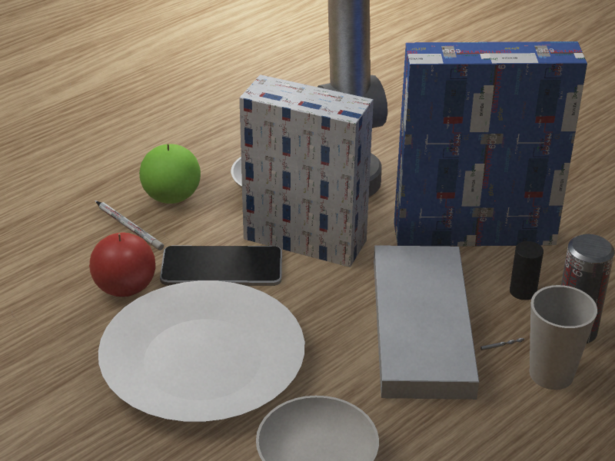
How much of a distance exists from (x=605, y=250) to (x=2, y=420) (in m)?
0.709

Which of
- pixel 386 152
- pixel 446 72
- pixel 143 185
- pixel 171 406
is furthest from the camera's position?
pixel 386 152

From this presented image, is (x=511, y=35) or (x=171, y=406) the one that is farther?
(x=511, y=35)

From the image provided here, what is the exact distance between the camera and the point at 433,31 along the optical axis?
81.77 inches

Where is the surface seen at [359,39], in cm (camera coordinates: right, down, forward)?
(6.7, -24.8, 155.4)

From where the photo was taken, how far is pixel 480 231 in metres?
1.581

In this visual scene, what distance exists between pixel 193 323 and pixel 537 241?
47.6 centimetres

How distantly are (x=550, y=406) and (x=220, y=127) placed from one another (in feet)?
2.342

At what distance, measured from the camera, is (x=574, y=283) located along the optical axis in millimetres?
1390

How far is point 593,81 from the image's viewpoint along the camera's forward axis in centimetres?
194.5

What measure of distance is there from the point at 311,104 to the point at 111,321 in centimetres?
35.7

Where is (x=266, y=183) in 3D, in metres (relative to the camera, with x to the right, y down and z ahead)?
(-0.053, -0.060, 1.532)

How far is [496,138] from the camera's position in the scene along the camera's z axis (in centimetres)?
149.3

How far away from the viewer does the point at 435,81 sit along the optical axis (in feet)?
4.726

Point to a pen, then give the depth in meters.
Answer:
(130,225), 1.611 meters

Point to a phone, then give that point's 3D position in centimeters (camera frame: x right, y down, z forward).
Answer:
(222, 264), at (-11.0, 4.4, 154.8)

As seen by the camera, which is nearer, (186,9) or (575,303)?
(575,303)

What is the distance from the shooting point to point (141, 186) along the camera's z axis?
5.578 feet

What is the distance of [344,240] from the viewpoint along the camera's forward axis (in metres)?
1.535
